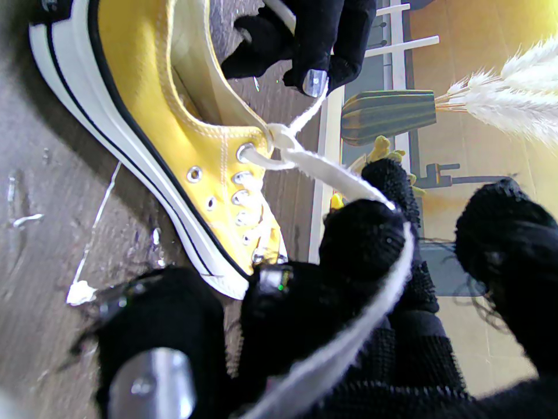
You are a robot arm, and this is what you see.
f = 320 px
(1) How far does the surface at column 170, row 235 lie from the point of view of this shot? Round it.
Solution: 23 cm, roughly.
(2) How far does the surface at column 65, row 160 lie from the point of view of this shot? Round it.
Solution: 16 cm, roughly.
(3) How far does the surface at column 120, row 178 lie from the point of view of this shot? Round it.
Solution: 19 cm, roughly.
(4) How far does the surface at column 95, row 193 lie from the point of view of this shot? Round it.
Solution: 17 cm, roughly.
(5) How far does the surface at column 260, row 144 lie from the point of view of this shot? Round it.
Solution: 19 cm, roughly.
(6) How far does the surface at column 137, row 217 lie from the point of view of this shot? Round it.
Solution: 20 cm, roughly.
